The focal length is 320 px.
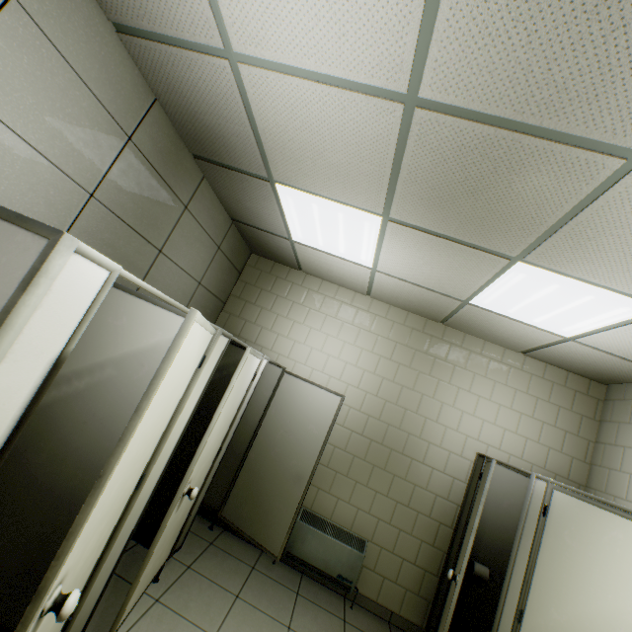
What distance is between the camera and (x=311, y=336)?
13.9 feet

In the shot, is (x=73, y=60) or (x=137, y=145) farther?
(x=137, y=145)

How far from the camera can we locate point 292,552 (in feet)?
11.1

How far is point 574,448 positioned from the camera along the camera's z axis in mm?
3611

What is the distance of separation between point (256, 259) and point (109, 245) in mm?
2351

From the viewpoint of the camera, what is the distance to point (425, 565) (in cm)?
344

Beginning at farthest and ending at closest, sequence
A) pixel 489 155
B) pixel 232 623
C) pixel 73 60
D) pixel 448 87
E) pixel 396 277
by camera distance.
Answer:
pixel 396 277 → pixel 232 623 → pixel 73 60 → pixel 489 155 → pixel 448 87

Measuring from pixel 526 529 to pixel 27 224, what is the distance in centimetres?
332

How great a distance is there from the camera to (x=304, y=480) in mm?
3385

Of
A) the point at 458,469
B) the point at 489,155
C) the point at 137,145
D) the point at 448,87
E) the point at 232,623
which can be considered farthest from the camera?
the point at 458,469

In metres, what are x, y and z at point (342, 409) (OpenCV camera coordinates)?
(0.33, 1.16, 3.94)

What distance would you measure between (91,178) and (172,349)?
177cm

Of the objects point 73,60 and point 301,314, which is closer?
point 73,60

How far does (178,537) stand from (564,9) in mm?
3731

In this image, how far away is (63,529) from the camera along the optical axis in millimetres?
1662

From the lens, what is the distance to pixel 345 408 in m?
3.94

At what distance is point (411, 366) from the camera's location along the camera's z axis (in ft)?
13.1

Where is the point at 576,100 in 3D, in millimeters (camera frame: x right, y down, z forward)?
(1024, -849, 1243)

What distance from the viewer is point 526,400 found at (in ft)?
12.4

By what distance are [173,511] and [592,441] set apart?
14.3 ft

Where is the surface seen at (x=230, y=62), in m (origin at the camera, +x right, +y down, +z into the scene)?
(-0.48, -1.41, 1.76)

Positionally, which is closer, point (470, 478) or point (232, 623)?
point (232, 623)

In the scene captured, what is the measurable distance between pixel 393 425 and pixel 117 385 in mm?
3045
